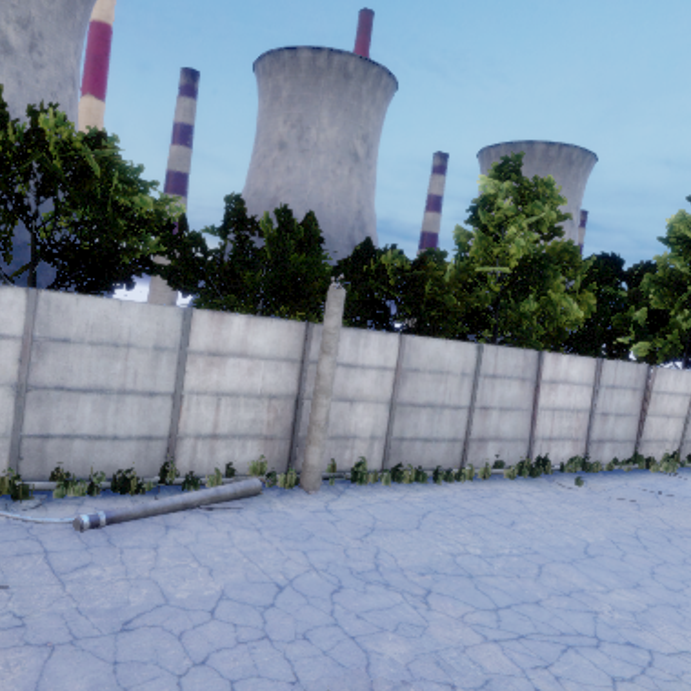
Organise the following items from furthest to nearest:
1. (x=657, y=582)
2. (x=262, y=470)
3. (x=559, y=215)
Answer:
(x=559, y=215)
(x=262, y=470)
(x=657, y=582)

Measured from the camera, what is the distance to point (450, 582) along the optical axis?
955 cm

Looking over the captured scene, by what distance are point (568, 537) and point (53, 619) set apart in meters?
10.2

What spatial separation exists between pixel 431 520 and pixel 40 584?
768 centimetres

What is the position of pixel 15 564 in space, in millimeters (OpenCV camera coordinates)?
(-4606, 3054, 7825)

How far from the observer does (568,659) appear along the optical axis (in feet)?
25.7

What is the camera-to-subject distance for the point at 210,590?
8037 mm

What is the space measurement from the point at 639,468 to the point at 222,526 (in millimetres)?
16952

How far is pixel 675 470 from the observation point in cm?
2178

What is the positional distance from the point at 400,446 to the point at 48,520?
933 cm

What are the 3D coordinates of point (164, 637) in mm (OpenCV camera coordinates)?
(-2156, 3452, 6769)

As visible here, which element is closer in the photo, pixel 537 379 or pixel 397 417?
pixel 397 417

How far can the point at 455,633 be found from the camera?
315 inches

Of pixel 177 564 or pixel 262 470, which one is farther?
pixel 262 470

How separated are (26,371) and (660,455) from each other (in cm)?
2226

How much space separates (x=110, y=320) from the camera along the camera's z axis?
11.4 metres

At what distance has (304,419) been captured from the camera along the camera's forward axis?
14142 millimetres

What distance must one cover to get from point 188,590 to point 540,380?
14.0 metres

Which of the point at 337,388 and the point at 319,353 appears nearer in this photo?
the point at 319,353

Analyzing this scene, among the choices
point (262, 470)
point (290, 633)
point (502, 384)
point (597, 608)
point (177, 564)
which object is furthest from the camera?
point (502, 384)

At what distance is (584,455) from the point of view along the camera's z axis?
2053cm

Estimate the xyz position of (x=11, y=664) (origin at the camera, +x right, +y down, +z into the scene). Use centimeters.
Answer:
(-347, 331, 584)

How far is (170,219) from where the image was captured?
59.1 ft
